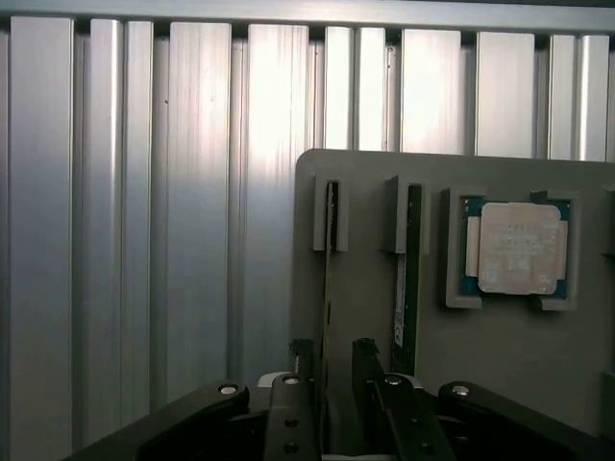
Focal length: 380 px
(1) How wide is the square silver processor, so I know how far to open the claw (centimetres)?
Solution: 3.9 centimeters
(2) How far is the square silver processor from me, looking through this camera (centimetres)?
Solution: 17.7 centimeters
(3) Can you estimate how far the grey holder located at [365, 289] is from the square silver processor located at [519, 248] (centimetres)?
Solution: 7.5 centimeters
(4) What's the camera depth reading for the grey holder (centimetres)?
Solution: 18.8 centimeters
